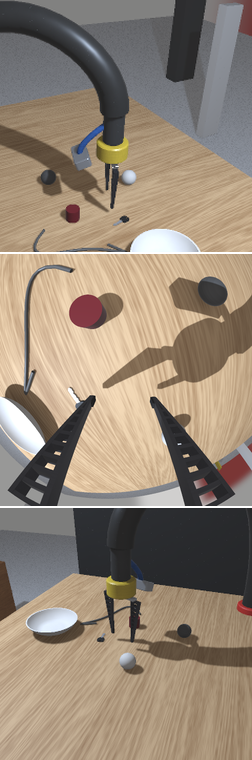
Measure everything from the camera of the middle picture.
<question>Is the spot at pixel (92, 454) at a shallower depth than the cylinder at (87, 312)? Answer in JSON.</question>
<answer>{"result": false}</answer>
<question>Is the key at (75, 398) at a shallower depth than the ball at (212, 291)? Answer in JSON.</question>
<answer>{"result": false}</answer>
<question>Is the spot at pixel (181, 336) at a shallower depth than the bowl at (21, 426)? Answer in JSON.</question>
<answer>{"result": true}</answer>
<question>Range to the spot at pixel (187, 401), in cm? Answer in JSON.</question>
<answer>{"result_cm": 16.1}</answer>
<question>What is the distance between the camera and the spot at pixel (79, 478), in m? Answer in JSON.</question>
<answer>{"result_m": 0.258}</answer>
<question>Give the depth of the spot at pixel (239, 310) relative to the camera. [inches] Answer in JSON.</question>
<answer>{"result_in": 4.2}</answer>
